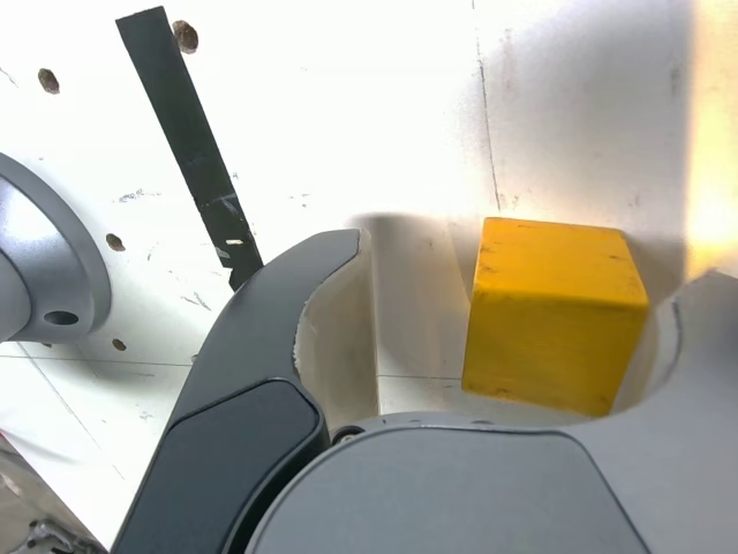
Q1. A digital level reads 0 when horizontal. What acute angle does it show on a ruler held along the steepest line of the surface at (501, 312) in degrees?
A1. 2

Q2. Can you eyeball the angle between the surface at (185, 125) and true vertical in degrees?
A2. 90

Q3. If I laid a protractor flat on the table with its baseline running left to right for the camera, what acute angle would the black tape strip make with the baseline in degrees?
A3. 76

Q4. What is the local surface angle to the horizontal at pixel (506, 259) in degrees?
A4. 88

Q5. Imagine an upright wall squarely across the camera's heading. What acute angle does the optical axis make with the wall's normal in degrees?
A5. 53

